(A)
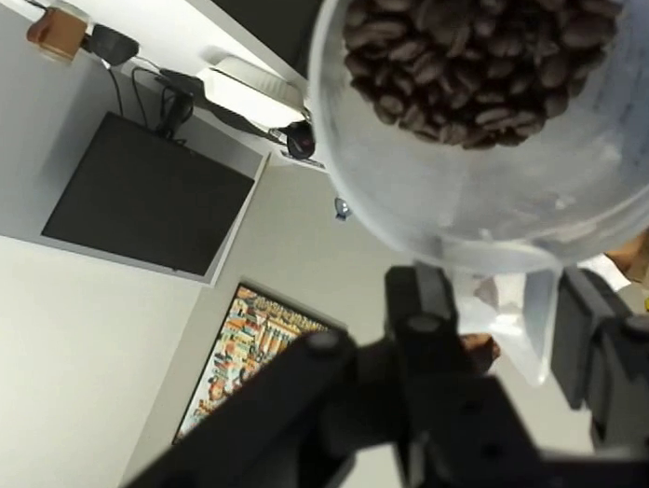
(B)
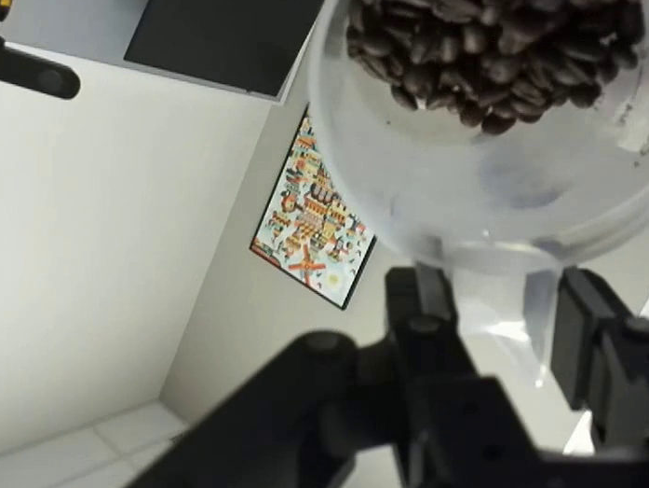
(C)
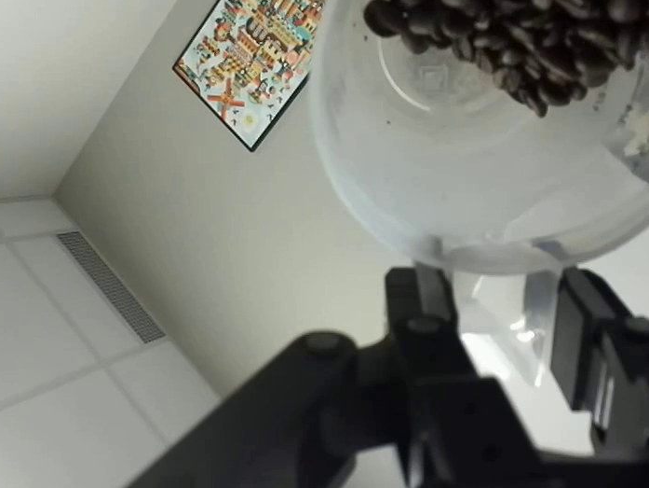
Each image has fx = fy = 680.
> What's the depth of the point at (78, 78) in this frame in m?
2.48
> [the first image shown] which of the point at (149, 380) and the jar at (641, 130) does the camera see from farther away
point at (149, 380)
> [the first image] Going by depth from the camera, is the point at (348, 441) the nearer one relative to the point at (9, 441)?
yes
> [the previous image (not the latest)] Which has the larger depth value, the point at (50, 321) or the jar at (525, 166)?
point at (50, 321)
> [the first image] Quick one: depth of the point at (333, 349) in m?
0.12
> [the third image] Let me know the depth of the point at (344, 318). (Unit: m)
2.49
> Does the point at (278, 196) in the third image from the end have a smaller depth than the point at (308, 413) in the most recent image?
no
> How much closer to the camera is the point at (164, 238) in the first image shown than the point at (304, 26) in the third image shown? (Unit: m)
0.45
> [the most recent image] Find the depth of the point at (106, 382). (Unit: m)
2.52
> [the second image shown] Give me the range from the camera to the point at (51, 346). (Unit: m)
2.27
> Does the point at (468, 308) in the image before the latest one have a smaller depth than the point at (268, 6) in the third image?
yes
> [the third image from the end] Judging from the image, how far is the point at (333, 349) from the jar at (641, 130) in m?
0.10
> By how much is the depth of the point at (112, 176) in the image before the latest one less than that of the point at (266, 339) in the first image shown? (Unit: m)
0.45
